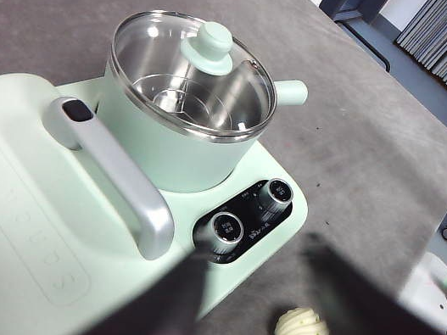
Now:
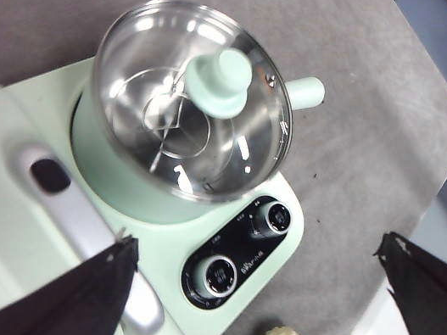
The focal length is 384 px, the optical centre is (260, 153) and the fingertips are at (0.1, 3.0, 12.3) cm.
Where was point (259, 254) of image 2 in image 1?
[266, 225]
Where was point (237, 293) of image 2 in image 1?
[246, 253]
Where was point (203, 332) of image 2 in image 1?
[214, 281]
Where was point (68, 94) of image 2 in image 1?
[90, 99]
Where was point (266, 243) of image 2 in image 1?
[272, 217]
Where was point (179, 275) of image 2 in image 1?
[191, 232]
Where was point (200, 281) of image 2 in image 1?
[209, 232]
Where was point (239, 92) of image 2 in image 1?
[224, 52]
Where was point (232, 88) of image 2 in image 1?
[218, 46]
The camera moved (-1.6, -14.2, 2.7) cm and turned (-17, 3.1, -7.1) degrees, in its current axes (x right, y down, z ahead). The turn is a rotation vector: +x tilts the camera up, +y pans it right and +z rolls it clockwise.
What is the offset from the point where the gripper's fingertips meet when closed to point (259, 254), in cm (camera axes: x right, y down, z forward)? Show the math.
Match in image 1: (266, 225)
Lens distortion: small
With the camera's turn undone = (266, 225) rotated by (17, -3.1, 7.1) degrees = (243, 109)
Parallax in y = 109 − 254 = -145 px
Pixels from centre = 109 − 153 = -44 px
Depth = (focal length × move down − pixels from centre × move ahead) ÷ parallax = (384 × (-14.2) − (-44) × 2.7) ÷ (-145) = (-5452.8 − (-118.8)) ÷ (-145) = -5334 ÷ (-145) = 36.8 cm
Right of the camera = (x − centre x) × depth ÷ focal length = (259 − 260) × 36.8 ÷ 384 = -0.1 cm
Down from the camera = (y − centre y) × depth ÷ focal length = (254 − 153) × 36.8 ÷ 384 = 9.7 cm
Offset = (right, down, depth) − fingertips = (-0.1, 9.7, 36.8) − (0.1, 3.0, 12.3) = (-0.2, 6.7, 24.5) cm
Between the fingers? no
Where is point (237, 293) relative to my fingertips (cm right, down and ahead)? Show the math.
Match in image 1: (246, 253)
Lens distortion: small
With the camera's turn undone = (246, 253) rotated by (17, -3.1, 7.1) degrees = (221, 134)
Parallax in y = 134 − 293 = -159 px
Pixels from centre = 134 − 153 = -19 px
Depth = (focal length × move down − pixels from centre × move ahead) ÷ parallax = (384 × (-14.2) − (-19) × 2.7) ÷ (-159) = (-5452.8 − (-51.3)) ÷ (-159) = -5401.5 ÷ (-159) = 34.0 cm
Right of the camera = (x − centre x) × depth ÷ focal length = (237 − 260) × 34.0 ÷ 384 = -2.0 cm
Down from the camera = (y − centre y) × depth ÷ focal length = (293 − 153) × 34.0 ÷ 384 = 12.4 cm
Offset = (right, down, depth) − fingertips = (-2.0, 12.4, 34.0) − (0.1, 3.0, 12.3) = (-2.1, 9.4, 21.7) cm
Between the fingers? no
